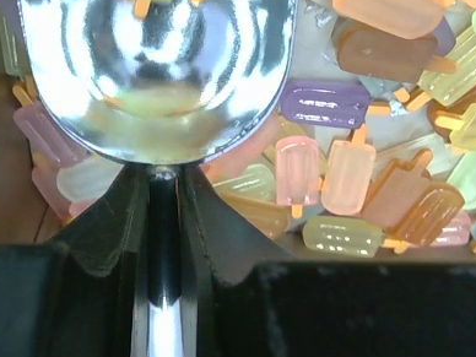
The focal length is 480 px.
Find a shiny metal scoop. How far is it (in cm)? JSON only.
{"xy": [161, 88], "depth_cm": 11.7}
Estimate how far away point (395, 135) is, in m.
0.156
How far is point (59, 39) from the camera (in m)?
0.111
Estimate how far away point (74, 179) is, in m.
0.171
